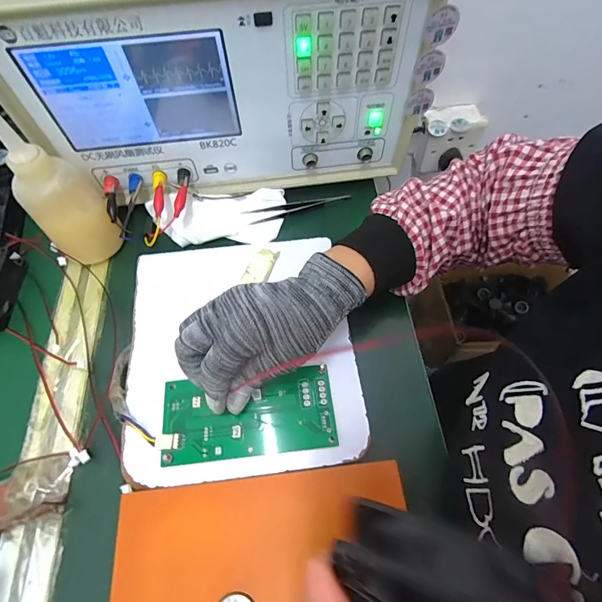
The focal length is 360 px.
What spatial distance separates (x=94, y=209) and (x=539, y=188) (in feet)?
1.23

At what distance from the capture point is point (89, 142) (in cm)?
33.7

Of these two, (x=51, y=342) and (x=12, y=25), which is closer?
(x=12, y=25)

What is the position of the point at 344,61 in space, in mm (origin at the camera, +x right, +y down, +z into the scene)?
(36, -196, 295)

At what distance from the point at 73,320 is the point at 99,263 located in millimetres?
65

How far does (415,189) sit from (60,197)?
0.31m

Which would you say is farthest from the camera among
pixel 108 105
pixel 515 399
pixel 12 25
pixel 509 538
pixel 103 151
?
pixel 103 151

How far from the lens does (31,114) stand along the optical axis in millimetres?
306

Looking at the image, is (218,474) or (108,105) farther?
(108,105)

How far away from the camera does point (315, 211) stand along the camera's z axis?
1.325 ft

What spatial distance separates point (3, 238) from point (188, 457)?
0.30 metres

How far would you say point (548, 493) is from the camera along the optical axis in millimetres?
190

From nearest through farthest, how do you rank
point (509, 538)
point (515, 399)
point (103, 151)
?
point (509, 538)
point (515, 399)
point (103, 151)

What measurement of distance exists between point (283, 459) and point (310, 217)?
254 mm

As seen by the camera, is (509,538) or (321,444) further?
(321,444)

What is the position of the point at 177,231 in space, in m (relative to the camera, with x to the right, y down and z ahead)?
(-0.129, -0.073, 0.375)

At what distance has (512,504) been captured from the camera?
0.672 ft

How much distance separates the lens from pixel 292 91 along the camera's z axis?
315mm

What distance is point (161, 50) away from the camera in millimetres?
279

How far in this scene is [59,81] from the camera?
28.8cm

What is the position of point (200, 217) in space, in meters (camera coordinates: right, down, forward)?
(-0.107, -0.088, 0.382)

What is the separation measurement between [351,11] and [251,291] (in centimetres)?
22.2

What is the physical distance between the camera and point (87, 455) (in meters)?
0.28
